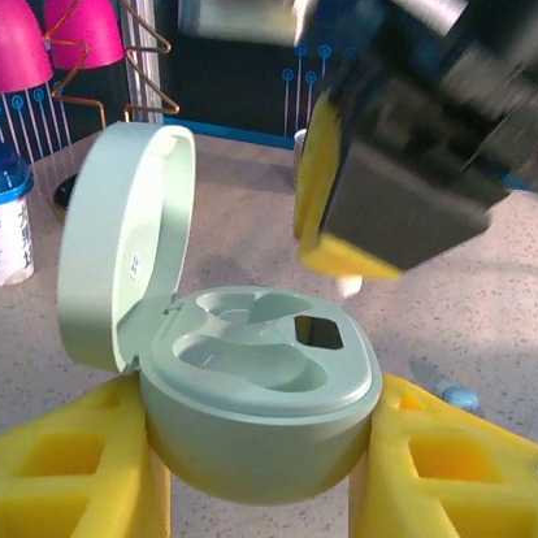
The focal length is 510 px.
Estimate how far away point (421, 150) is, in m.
0.159
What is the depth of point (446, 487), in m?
0.057
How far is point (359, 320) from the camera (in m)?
0.417
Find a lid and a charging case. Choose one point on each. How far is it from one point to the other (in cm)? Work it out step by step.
Lid: pixel (131, 199), depth: about 7.1 cm
Charging case: pixel (285, 439), depth: about 6.6 cm
Difference across the image: about 3.8 cm
Depth difference = 7.1 - 6.6 = 0.5 cm
Distance = sqrt(difference across the image^2 + depth difference^2) = sqrt(3.8^2 + 0.5^2) = 3.8 cm
